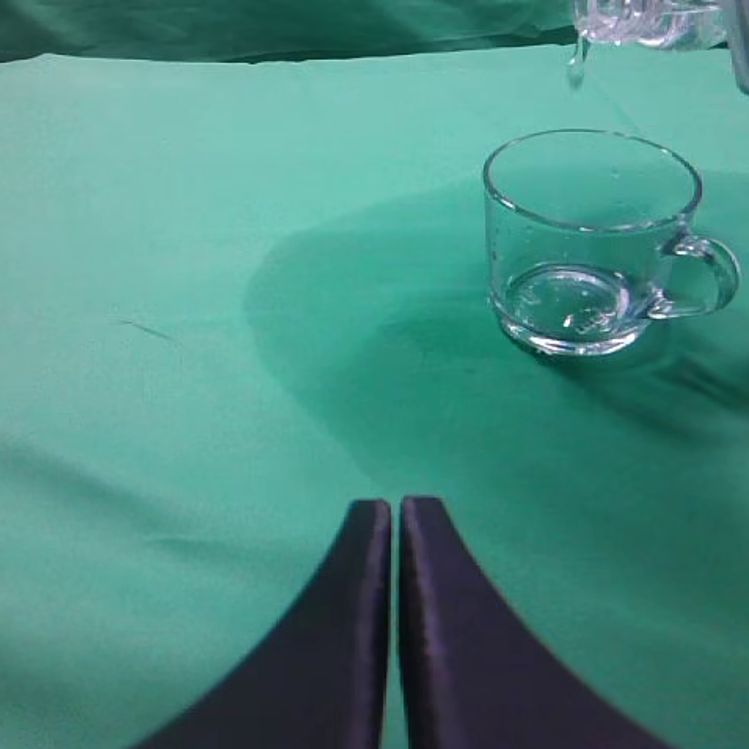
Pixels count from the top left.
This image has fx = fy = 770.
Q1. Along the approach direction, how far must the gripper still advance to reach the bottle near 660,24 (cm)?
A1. In the pointing direction, the distance still to close between the jaws and the bottle near 660,24 is 22.2 cm.

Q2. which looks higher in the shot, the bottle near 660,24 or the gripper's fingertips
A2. In the shot, the bottle near 660,24 appears higher than the gripper's fingertips.

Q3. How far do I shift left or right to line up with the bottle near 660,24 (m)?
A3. Measured sideways from the fingers, the position of the bottle near 660,24 is 0.101 m right.

